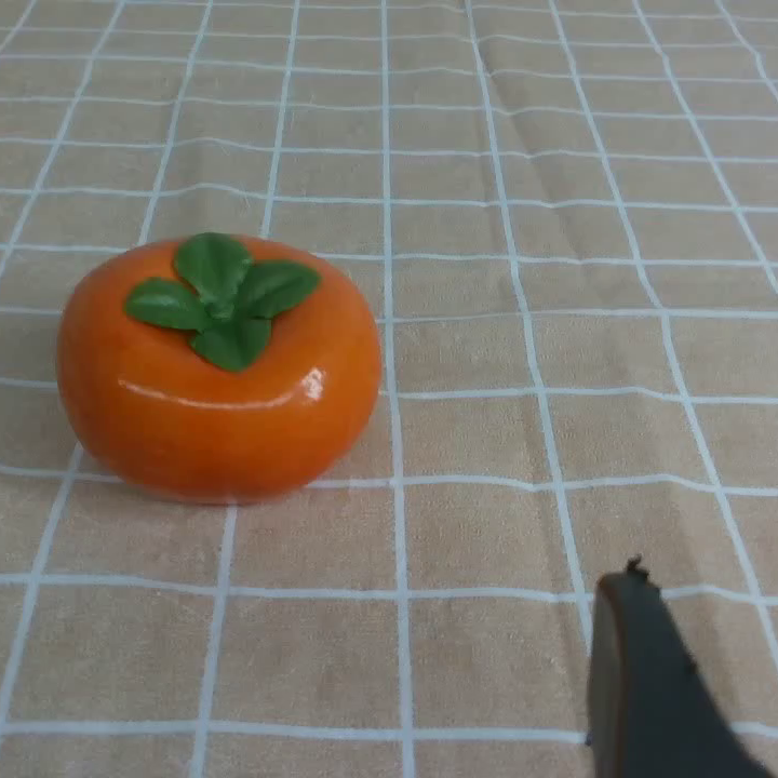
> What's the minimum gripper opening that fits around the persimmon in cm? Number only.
8.6
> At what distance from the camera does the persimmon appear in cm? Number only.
24.5
